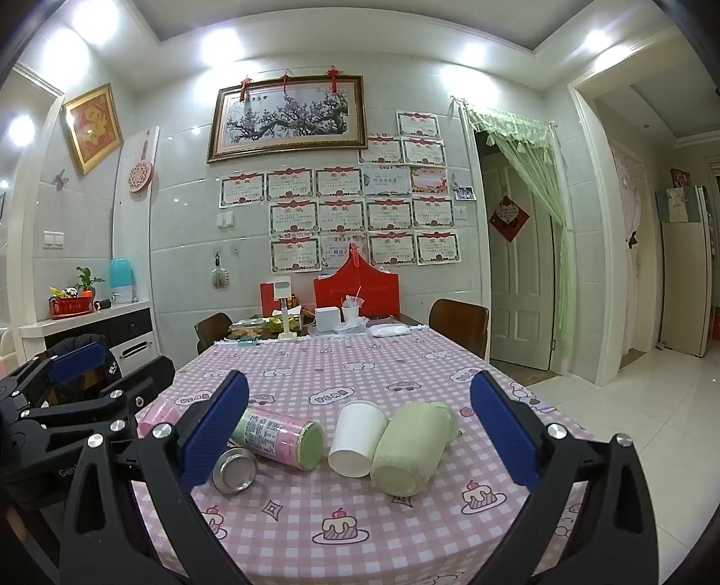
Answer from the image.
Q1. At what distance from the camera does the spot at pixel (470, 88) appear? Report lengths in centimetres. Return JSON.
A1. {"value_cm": 151}

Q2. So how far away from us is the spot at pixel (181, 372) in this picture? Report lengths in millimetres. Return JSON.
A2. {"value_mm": 630}

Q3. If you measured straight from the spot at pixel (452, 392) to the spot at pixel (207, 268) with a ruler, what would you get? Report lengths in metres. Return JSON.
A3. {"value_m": 1.44}

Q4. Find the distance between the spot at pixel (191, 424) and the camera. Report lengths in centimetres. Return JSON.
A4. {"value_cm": 7}

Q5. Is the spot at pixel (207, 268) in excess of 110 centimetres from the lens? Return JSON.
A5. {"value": true}

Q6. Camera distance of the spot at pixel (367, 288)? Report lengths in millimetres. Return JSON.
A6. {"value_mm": 1326}

